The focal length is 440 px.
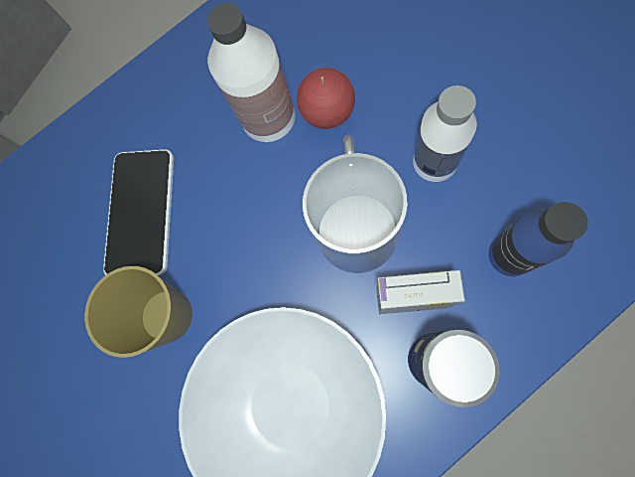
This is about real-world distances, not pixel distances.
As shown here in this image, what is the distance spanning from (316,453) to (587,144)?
0.425m

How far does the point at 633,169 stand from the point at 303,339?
38.5cm

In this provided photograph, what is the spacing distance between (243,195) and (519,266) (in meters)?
0.296

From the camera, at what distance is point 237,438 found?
0.434 meters

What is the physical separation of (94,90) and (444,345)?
0.515m

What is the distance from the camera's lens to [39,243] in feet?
1.702

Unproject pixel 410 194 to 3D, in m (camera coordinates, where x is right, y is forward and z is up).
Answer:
(0.101, 0.482, 0.048)

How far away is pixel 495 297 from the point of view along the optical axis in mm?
448

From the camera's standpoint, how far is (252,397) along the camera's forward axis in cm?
44.9

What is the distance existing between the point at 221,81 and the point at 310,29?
194 mm

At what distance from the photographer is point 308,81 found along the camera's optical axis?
46.5 cm

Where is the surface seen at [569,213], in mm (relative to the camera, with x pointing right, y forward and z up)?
(187, 330, 19)

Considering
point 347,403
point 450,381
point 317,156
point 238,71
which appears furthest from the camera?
point 317,156

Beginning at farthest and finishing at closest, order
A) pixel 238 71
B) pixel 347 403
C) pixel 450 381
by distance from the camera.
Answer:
pixel 347 403 > pixel 238 71 > pixel 450 381

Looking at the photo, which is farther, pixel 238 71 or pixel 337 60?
pixel 337 60

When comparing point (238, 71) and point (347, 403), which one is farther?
point (347, 403)

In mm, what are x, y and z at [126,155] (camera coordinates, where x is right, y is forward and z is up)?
(-226, 523, 98)

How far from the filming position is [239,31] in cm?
36.5

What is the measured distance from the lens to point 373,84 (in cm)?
51.7

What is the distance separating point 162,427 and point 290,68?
427mm

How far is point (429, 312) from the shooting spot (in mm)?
452

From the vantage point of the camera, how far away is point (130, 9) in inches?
64.89
